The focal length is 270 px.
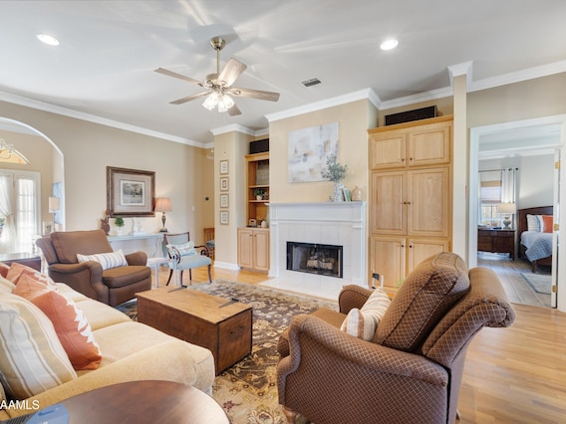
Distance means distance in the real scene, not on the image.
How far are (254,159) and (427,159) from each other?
314cm

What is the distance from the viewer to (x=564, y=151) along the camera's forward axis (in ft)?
10.9

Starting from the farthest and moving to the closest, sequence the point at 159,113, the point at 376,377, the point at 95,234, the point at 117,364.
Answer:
the point at 159,113
the point at 95,234
the point at 376,377
the point at 117,364

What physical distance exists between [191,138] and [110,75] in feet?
10.1

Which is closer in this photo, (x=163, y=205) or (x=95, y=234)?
(x=95, y=234)

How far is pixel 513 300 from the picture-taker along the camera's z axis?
3741mm

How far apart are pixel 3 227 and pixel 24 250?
0.57 metres

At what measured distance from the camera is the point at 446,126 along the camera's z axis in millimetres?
3570

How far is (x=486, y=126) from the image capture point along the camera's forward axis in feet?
12.0

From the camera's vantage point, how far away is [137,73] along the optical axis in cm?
325

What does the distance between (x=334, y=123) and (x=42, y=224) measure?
19.8 ft

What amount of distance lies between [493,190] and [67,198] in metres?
9.61

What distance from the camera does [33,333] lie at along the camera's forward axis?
91 centimetres

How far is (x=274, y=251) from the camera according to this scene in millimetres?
4853

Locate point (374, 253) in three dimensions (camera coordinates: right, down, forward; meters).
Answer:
(1.33, 0.61, 4.07)

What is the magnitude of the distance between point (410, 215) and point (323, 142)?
1694mm

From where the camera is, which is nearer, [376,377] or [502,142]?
[376,377]

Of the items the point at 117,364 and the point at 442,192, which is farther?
the point at 442,192

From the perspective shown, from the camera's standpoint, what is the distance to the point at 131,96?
3886mm

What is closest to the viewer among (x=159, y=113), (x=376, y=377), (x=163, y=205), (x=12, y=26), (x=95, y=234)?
(x=376, y=377)

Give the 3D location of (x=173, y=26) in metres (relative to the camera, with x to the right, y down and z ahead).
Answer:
(-1.00, -1.69, 2.44)

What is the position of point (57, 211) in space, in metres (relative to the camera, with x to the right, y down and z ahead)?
(-4.11, -0.01, 4.78)

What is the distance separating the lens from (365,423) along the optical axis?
4.23 feet
